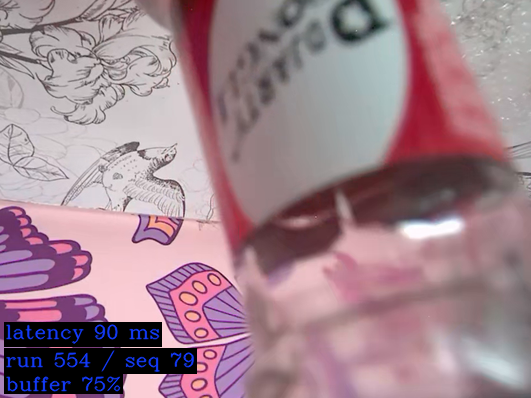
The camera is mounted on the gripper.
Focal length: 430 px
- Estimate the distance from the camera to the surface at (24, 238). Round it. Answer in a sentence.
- Looking through the camera, the surface at (24, 238) is about 35 cm away.
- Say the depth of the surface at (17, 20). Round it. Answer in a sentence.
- Seen from the camera, the surface at (17, 20) lies at a depth of 21 cm.
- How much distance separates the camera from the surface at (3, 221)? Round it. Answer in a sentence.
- The camera sees the surface at (3, 221) at a depth of 35 cm.
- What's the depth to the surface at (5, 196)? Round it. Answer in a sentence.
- In camera coordinates, the surface at (5, 196) has a depth of 32 cm.
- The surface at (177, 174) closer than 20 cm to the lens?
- No.
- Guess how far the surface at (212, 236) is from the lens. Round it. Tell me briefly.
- The surface at (212, 236) is at a depth of 46 cm.
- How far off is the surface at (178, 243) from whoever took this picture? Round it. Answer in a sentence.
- The surface at (178, 243) has a depth from the camera of 43 cm.
